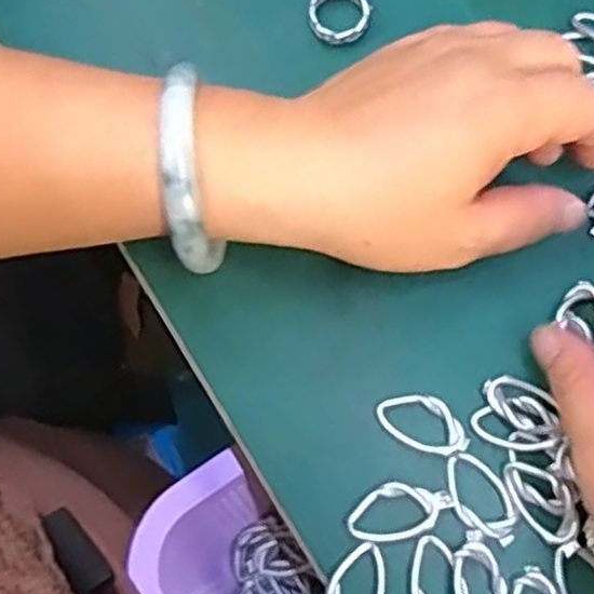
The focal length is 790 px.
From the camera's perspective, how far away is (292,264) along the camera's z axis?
11.64 inches

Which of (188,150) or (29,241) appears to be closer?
(188,150)

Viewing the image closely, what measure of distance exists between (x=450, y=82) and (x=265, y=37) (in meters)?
0.111

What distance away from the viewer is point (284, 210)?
0.787 ft

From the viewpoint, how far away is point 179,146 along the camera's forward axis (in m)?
0.237

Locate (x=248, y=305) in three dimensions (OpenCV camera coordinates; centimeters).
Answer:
(-1.7, 0.2, 29.8)

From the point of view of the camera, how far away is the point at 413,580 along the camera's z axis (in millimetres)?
273

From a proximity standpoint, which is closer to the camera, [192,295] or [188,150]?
[188,150]

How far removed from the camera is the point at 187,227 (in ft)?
0.790

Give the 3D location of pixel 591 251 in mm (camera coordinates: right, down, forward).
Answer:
(112, -18, 292)

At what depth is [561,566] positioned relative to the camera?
0.892 ft

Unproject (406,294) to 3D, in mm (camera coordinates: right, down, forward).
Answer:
(41, -2, 293)

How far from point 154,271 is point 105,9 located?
118mm

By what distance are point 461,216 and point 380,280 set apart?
5.7 centimetres

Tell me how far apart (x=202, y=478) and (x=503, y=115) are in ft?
0.618

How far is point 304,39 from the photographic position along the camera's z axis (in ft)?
1.043

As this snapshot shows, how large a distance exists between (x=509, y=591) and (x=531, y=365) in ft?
0.254

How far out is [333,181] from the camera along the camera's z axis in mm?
238

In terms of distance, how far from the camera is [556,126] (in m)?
0.242

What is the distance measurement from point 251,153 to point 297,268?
0.212 feet
